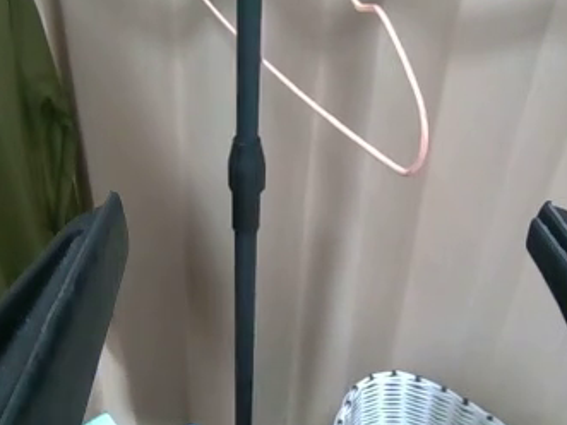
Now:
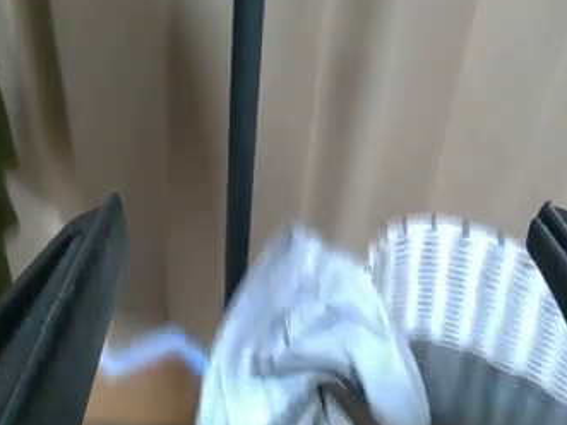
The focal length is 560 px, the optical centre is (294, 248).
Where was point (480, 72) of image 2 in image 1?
[428, 248]
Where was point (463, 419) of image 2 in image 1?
out of view
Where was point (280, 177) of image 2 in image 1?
[277, 317]
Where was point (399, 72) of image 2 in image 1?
[366, 249]
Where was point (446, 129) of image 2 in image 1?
[405, 285]
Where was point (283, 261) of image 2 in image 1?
out of view
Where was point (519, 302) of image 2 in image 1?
out of view
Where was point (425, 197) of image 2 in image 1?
[394, 330]
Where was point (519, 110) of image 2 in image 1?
[462, 271]
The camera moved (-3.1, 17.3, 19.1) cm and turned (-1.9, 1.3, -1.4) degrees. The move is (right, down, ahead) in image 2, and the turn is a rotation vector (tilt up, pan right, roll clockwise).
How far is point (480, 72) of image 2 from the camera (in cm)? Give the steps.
Same point in image 1: (428, 248)
Lens distortion: small
Corrected for the turn = (428, 248) rotated by (1.9, -1.3, 1.4) degrees = (415, 233)
Disparity in y = 233 − 72 = 161 px
Pixels from centre = 233 − 248 = -15 px
Depth = (focal length × move down − pixels from centre × move ahead) / disparity = (560 × 17.3 − (-15) × 19.1) / 161 = (9688 − (-286.5)) / 161 = 9974.5 / 161 = 62.0 cm
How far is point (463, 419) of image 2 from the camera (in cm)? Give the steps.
Same point in image 1: out of view, so can't triangulate
Estimated depth ≈ 69.1 cm
